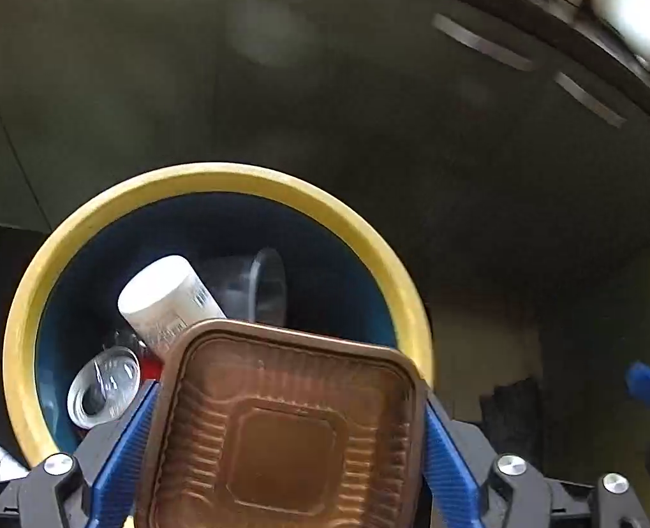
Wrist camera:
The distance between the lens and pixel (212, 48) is 41.7 cm.
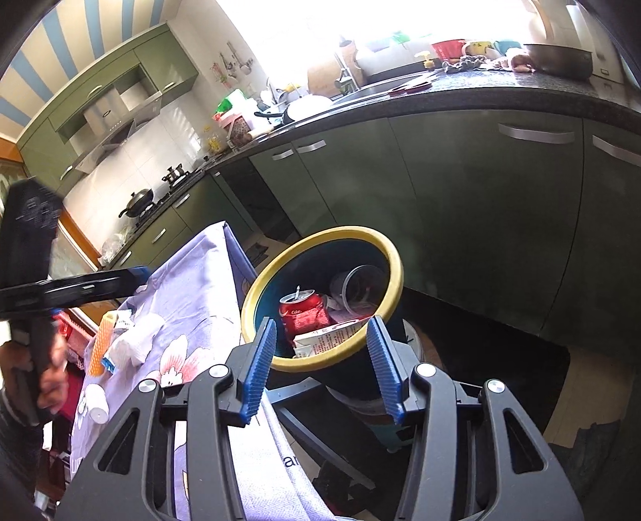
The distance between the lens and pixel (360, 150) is 56.9 cm.
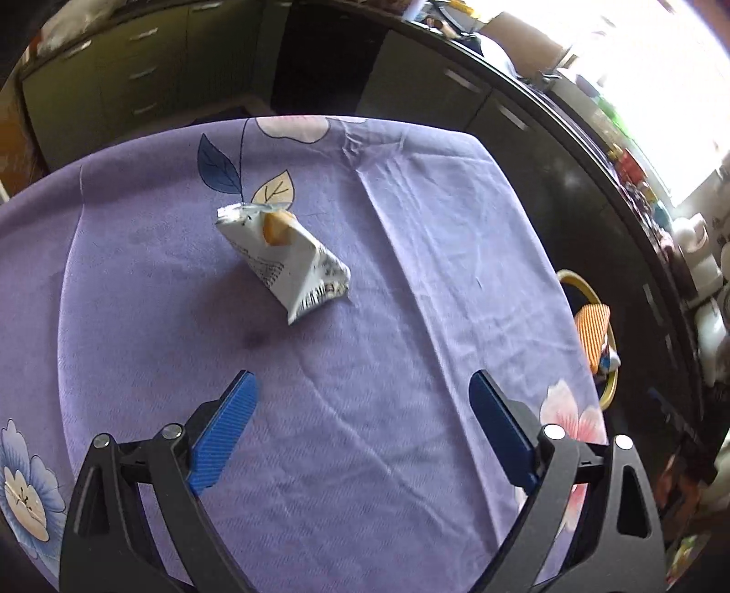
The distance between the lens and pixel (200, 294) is 14.6 cm.
